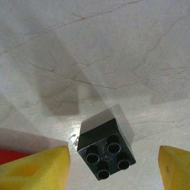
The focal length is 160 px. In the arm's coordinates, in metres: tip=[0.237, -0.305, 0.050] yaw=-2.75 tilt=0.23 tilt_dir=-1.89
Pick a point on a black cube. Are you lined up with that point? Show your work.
Black cube: at (106, 154)
Going straight down, the gripper lands at: (111, 143)
Error right in the image ≈ -0.003 m
Error up in the image ≈ -0.010 m
Image right, in the arm's axes = (cos(yaw), sin(yaw)) = (cos(-2.75), sin(-2.75)) = (-0.924, -0.382)
Image up, in the arm's axes = (-sin(yaw), cos(yaw)) = (0.382, -0.924)
Move = error right × image right + error up × image up = -0.003 × (-0.924, -0.382) + (-0.010) × (0.382, -0.924) = (-0.001, 0.010) m
Goal = tip + move = (0.237, -0.305) + (-0.001, 0.010) = (0.236, -0.295) m
Length of the move = √((-0.001)² + 0.010²) = 0.010 m
Lined up (within 0.02 m)? 0.010 < 0.02, so yes
